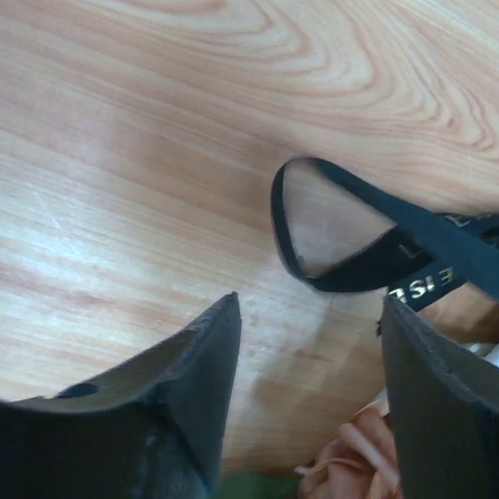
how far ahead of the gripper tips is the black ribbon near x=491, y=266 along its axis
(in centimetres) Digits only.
4.1
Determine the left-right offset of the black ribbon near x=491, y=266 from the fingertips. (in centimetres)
8.0 right
